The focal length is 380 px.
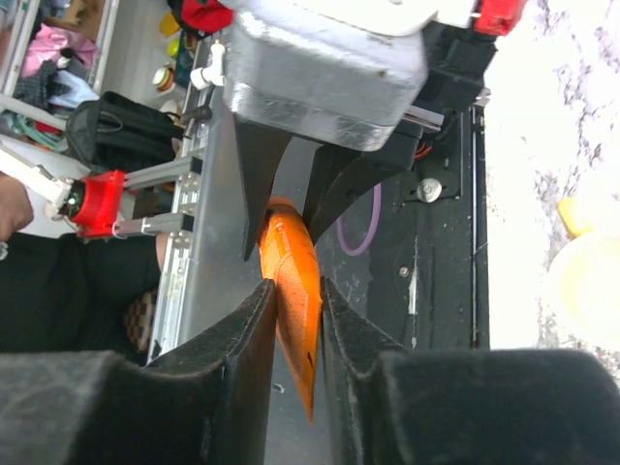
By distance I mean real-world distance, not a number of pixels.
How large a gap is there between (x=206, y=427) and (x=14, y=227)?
1.03 meters

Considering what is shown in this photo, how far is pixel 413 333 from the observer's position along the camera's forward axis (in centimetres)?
43.1

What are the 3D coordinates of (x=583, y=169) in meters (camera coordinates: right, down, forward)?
(0.262, -0.064, 0.363)

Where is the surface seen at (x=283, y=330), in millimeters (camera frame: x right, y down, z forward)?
(-11, 34, 136)

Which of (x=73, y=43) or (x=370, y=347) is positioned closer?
(x=370, y=347)

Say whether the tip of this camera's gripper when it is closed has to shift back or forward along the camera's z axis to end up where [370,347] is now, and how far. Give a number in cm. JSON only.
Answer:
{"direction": "back", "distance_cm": 7.2}

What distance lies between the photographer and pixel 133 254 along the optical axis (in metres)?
0.96

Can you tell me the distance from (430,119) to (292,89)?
75 mm

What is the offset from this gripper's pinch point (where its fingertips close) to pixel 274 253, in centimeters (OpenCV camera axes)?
(-1.1, -1.2, 1.6)

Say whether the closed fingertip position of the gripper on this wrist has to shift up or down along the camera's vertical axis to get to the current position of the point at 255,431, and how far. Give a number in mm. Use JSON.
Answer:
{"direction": "down", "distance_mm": 28}

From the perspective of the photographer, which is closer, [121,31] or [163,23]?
[121,31]

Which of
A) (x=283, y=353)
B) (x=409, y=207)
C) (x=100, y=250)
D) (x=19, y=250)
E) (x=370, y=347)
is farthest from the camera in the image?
(x=100, y=250)

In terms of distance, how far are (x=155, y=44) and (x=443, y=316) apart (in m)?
2.34

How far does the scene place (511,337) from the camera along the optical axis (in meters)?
0.37

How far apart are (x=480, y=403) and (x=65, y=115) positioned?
189.6 centimetres

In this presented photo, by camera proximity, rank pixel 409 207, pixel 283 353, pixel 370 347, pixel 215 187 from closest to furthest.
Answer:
pixel 370 347
pixel 409 207
pixel 283 353
pixel 215 187

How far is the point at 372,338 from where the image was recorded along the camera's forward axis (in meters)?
0.08

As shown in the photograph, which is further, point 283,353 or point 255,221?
point 283,353

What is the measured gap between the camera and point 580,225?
0.894ft

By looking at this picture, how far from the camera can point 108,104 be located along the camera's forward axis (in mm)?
1440

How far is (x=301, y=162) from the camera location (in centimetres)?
58.3

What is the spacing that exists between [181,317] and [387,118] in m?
0.68

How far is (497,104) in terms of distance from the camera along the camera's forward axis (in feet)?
1.40

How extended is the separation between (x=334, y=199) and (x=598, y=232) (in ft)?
0.67

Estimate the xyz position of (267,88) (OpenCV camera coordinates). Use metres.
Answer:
(-0.010, -0.031, 0.080)

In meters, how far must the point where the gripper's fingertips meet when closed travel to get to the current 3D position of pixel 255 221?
0.06

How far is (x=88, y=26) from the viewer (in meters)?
1.66
